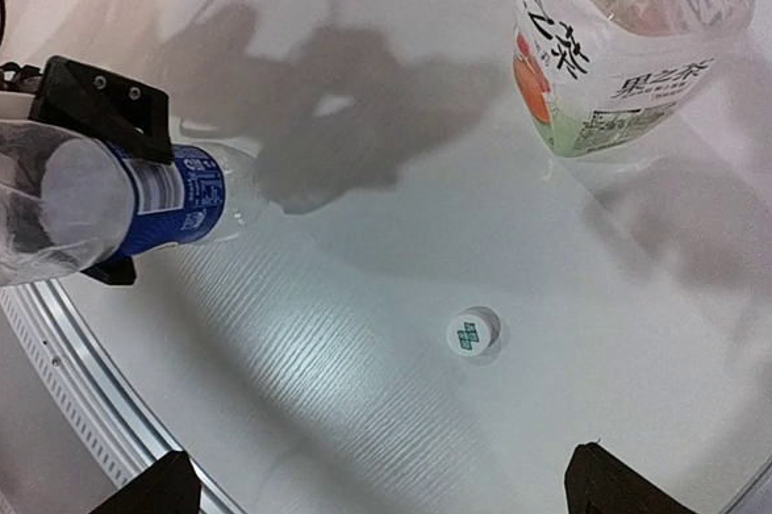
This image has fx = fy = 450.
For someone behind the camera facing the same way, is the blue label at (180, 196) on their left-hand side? yes
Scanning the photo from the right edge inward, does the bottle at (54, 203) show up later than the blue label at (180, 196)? yes
